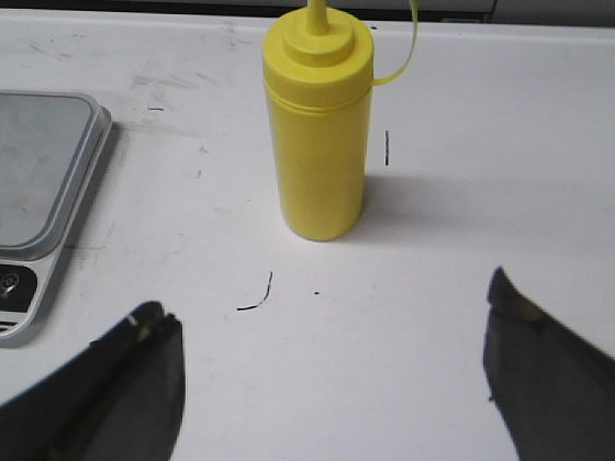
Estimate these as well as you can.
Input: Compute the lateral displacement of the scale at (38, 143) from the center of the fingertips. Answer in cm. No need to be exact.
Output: Probably 22 centimetres to the left.
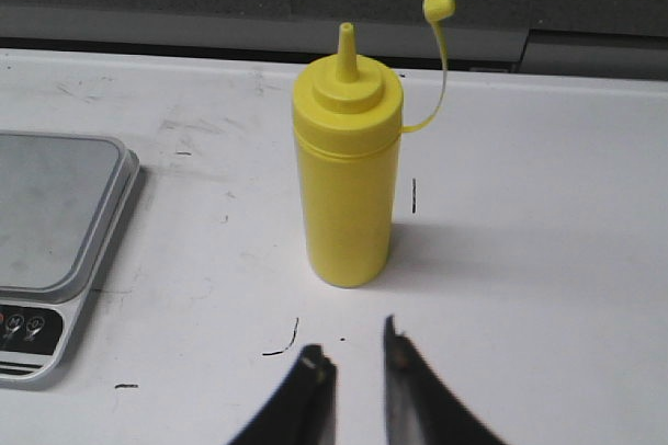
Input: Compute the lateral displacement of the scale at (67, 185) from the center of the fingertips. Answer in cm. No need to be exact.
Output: Probably 22 centimetres to the left.
